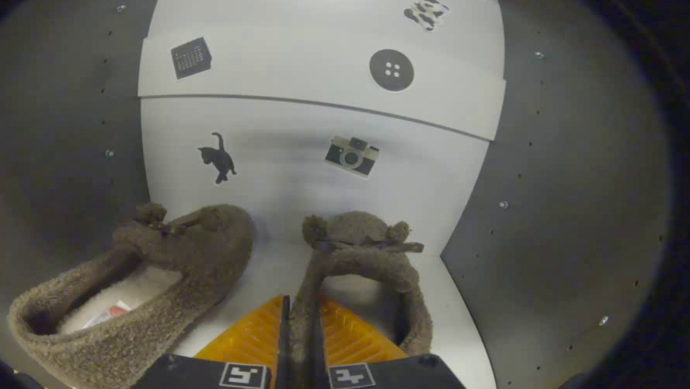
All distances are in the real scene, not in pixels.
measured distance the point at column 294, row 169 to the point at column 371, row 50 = 13 cm
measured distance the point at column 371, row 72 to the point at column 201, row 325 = 26 cm
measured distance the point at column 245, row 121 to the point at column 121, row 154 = 12 cm
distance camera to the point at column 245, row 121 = 19 cm
